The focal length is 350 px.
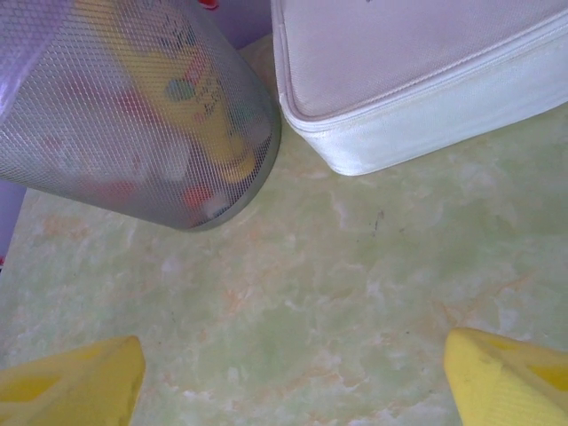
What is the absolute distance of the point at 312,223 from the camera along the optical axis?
1.105 feet

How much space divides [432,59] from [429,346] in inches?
7.84

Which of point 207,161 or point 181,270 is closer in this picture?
point 207,161

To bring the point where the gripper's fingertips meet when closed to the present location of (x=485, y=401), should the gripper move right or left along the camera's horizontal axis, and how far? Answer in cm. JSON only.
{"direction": "right", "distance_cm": 4.2}

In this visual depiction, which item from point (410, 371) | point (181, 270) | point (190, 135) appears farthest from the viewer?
point (181, 270)

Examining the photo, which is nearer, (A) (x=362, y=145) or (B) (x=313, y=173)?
(A) (x=362, y=145)

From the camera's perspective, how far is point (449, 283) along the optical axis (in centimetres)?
25.8

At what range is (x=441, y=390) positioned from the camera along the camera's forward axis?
0.782ft

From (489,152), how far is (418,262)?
105 mm

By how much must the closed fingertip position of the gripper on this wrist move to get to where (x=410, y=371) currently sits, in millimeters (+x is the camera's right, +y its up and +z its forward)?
(89, -80, 160)

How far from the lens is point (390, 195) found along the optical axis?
30.5cm

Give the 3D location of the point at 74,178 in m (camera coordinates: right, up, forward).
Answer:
(-0.167, 0.027, 0.270)

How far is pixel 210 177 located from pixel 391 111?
0.175m

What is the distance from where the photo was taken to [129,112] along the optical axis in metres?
0.240

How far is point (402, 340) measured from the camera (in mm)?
262

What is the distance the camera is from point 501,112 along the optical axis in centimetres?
25.1

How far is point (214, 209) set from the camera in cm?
37.2

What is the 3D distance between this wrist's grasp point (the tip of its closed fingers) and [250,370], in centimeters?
25.4

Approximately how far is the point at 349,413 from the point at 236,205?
0.225 metres

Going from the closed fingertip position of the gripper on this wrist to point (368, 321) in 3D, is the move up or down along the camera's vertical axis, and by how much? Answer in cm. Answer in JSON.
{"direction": "down", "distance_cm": 5.1}

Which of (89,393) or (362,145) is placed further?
(362,145)

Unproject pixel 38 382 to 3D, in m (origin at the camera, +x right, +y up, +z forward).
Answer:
(-0.052, -0.035, 0.072)

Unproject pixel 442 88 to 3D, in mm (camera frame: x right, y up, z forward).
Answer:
(100, 81, 221)

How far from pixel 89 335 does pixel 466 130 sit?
504mm

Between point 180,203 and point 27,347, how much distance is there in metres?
0.413

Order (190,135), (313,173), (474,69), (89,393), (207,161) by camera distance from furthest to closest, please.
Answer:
(313,173)
(207,161)
(190,135)
(474,69)
(89,393)

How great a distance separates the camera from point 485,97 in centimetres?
23.4
